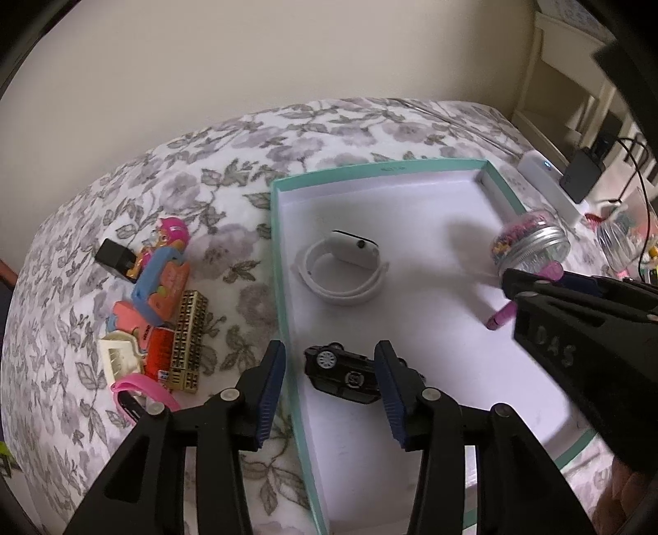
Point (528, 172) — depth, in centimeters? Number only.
23.2
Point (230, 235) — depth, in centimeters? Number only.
22.4
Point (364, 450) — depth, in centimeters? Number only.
13.6
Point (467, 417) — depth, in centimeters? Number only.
6.7
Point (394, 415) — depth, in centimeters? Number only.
8.0
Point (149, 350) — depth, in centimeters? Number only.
15.4
